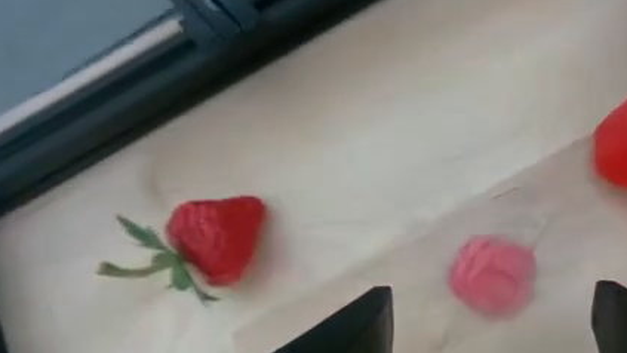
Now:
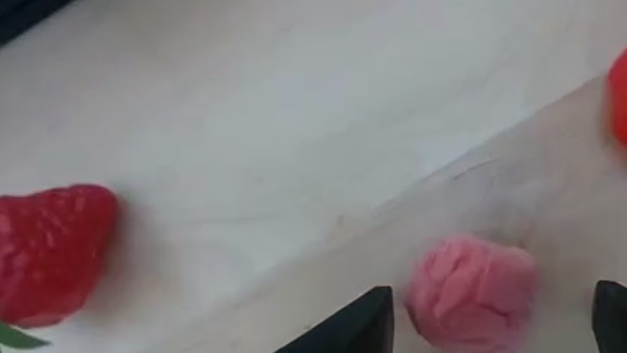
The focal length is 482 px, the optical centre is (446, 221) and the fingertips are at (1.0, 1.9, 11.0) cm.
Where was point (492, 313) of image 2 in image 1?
[504, 277]
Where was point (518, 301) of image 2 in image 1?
[522, 270]
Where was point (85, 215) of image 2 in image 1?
[248, 215]
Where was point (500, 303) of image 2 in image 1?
[509, 270]
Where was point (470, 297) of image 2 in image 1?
[490, 266]
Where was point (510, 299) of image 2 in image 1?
[516, 269]
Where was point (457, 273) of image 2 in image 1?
[482, 252]
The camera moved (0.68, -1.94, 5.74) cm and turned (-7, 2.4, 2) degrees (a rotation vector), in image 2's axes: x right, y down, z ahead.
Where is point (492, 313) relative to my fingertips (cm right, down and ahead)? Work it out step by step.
Same point in image 1: (504, 277)
Lens distortion: small
Without the rotation = (504, 277) rotated by (7, -2.4, -2) degrees = (484, 216)
Shift in y = 216 - 313 = -97 px
Pixels from centre = 216 - 221 = -5 px
Depth = (focal length × move down - pixels from centre × move ahead) / shift = (482 × (-1.94) - (-5) × 5.74) / (-97) = (-935.08 - (-28.7)) / (-97) = -906.38 / (-97) = 9.3 cm
Right of the camera = (x - centre x) × depth / focal length = (492 - 446) × 9.3 / 482 = 0.9 cm
Down from the camera = (y - centre y) × depth / focal length = (313 - 221) × 9.3 / 482 = 1.8 cm
From the fingertips = (right, down, depth) - fingertips = (0.9, 1.8, 9.3) - (1.0, 1.9, 11.0) = (-0.1, -0.1, -1.7) cm
Between the fingers? yes
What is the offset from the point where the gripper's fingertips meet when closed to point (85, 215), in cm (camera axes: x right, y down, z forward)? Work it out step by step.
Same point in image 1: (248, 215)
Lens distortion: small
Without the rotation = (248, 215) rotated by (7, -2.4, -2) degrees = (221, 163)
Shift in x = 221 - 85 = 136 px
Pixels from centre = 221 - 446 = -225 px
Depth = (focal length × move right - pixels from centre × move ahead) / shift = (482 × 0.68 - (-225) × 5.74) / 136 = (327.76 - (-1291.5)) / 136 = 1619.26 / 136 = 11.9 cm
Right of the camera = (x - centre x) × depth / focal length = (85 - 446) × 11.9 / 482 = -8.9 cm
Down from the camera = (y - centre y) × depth / focal length = (215 - 221) × 11.9 / 482 = -0.1 cm
From the fingertips = (right, down, depth) - fingertips = (-8.9, -0.1, 11.9) - (1.0, 1.9, 11.0) = (-9.9, -2.0, 0.9) cm
Between the fingers? no
